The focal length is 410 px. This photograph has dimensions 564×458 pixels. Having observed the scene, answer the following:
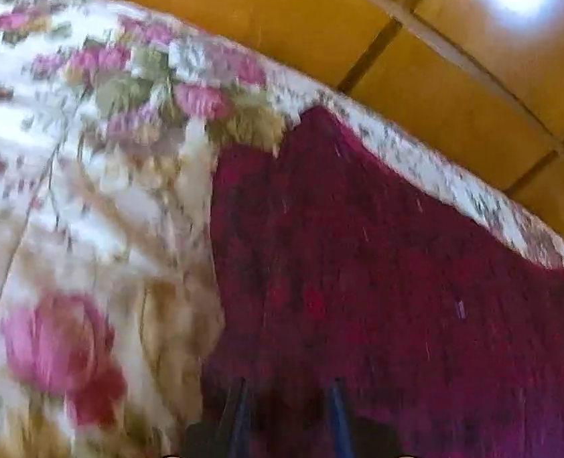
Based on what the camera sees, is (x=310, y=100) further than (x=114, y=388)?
Yes

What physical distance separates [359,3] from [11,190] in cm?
46.6

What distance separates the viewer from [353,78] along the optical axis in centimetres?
56.4

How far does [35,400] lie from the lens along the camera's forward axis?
0.455 feet

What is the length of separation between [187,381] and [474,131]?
610 mm

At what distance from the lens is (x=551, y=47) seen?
490 millimetres

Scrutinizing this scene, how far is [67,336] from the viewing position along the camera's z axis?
0.546ft

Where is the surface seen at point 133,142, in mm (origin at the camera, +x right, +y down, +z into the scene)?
(-105, -63, 278)

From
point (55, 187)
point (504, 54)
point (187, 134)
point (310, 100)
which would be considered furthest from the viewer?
point (504, 54)

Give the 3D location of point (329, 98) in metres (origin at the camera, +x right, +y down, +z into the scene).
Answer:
(0.055, -0.157, 0.478)

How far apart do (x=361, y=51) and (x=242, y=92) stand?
241mm

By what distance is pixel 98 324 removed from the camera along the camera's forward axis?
0.179 m

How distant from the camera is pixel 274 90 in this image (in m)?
0.415

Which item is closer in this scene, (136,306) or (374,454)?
(374,454)

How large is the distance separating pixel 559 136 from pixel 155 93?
661 mm

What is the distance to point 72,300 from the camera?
18.0cm

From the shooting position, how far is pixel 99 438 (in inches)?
5.59

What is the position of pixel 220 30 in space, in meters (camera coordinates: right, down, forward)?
(-0.082, -0.269, 0.508)

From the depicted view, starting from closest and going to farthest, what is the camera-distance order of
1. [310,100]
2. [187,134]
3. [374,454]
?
[374,454], [187,134], [310,100]

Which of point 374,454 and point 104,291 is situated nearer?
point 374,454

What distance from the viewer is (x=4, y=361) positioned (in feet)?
0.468

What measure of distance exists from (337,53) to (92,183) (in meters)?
0.415

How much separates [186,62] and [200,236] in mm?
205
